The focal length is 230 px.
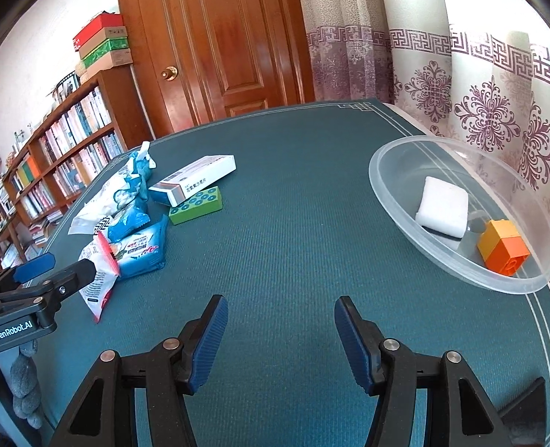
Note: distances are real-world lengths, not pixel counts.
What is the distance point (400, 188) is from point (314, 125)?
0.230 metres

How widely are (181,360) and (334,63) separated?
25.62 inches

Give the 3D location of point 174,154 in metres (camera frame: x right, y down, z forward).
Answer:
(-0.205, -0.143, 0.417)

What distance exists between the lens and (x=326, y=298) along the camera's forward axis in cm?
14.7

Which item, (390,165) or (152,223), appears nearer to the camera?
(390,165)

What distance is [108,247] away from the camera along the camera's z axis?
0.180 meters

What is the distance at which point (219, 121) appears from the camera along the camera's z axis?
20.39 inches

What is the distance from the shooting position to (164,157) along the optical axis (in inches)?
16.43

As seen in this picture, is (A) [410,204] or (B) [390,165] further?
(B) [390,165]

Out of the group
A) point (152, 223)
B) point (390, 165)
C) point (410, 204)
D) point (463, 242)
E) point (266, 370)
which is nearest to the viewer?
point (266, 370)

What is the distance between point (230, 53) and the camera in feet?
2.560

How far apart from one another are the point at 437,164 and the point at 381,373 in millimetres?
279

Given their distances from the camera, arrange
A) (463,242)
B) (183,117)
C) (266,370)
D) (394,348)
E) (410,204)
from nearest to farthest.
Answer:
(394,348) < (266,370) < (463,242) < (410,204) < (183,117)

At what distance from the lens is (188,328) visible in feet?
0.277

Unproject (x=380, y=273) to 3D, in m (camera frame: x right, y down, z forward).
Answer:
(0.078, 0.036, 0.152)

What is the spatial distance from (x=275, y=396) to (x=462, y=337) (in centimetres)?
12.8

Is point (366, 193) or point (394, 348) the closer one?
point (394, 348)

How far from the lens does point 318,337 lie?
0.420 ft

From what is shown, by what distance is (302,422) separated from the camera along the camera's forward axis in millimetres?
90

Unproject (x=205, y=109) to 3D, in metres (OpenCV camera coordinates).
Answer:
(-0.327, -0.541, 0.942)

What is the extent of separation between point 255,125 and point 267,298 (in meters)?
0.380

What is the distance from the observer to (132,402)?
0.051 metres

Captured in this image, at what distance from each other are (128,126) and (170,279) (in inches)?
39.27
